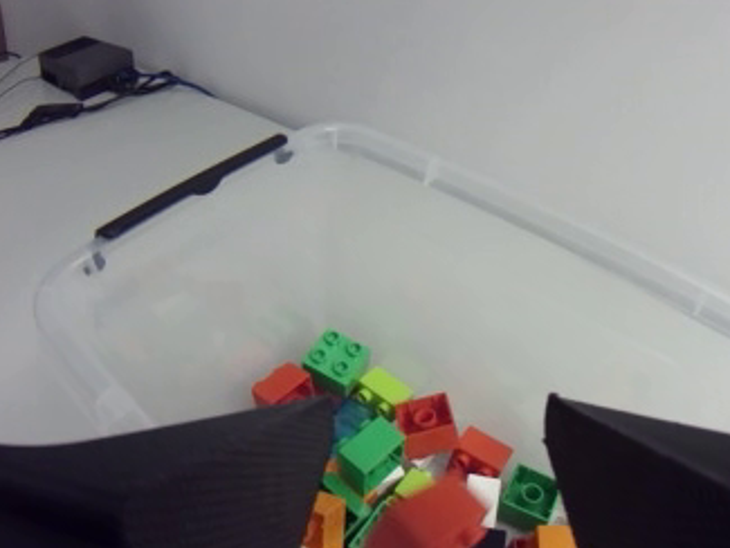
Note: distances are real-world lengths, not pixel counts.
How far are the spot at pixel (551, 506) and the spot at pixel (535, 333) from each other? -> 112 mm
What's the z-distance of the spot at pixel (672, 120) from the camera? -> 366 mm
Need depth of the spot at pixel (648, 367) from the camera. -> 206 mm
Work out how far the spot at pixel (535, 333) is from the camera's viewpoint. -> 239 mm
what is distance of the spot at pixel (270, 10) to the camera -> 595 mm
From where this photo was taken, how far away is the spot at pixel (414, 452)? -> 272 mm
